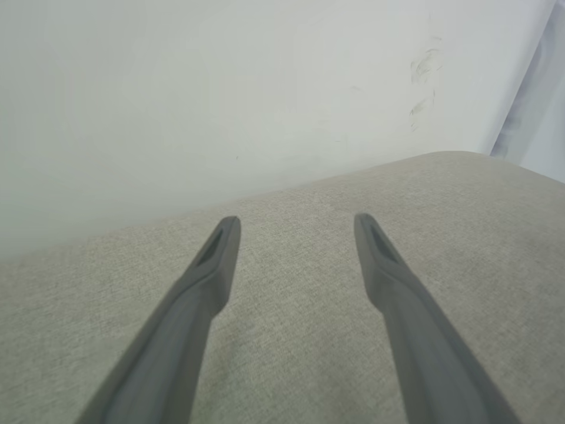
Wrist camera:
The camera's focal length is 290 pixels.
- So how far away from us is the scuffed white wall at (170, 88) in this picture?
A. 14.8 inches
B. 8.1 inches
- A
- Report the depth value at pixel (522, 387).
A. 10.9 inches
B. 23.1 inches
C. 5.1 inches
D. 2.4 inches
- C
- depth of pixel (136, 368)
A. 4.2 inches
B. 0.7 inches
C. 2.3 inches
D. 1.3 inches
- C
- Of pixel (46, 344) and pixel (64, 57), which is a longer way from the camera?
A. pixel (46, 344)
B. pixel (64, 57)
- B
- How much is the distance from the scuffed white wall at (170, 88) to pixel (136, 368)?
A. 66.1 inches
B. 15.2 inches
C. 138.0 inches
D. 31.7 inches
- B
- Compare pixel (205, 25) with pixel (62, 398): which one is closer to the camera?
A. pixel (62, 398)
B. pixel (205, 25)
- A
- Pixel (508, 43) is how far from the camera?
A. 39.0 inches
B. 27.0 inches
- B
